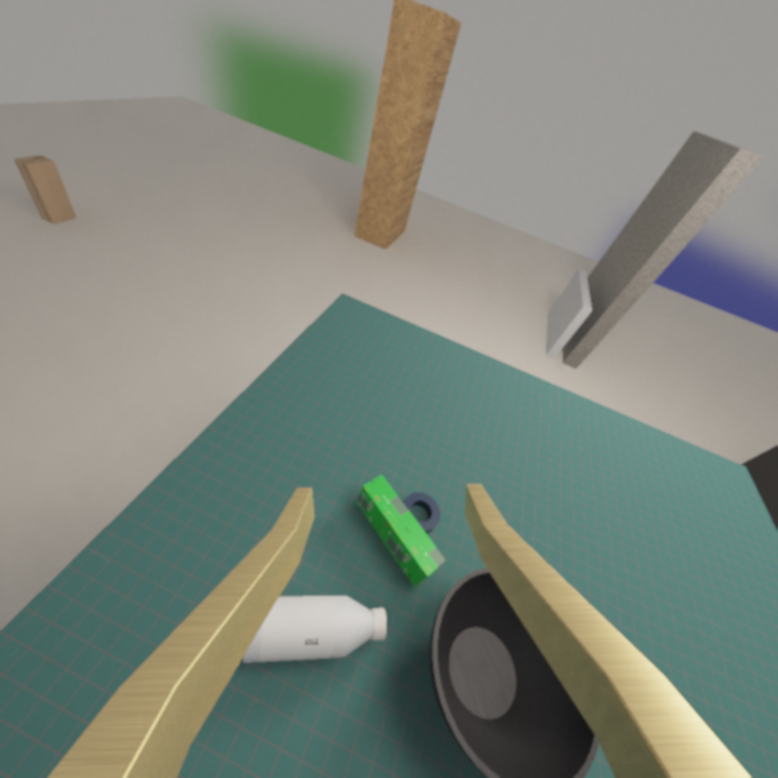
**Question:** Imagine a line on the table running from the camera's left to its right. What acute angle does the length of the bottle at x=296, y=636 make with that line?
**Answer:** 4°.

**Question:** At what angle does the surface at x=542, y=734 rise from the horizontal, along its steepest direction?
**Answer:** 57°.

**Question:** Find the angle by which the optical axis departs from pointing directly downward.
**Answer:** 45°.

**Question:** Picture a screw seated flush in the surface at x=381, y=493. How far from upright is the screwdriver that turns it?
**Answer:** 0°.

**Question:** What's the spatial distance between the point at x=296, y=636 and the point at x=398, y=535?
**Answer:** 6 inches.

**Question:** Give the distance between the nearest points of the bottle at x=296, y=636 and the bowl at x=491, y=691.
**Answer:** 2 inches.

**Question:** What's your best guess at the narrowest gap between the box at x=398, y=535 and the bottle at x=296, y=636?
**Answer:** 2 inches.

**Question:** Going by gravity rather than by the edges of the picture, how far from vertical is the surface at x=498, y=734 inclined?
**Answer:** 40°.

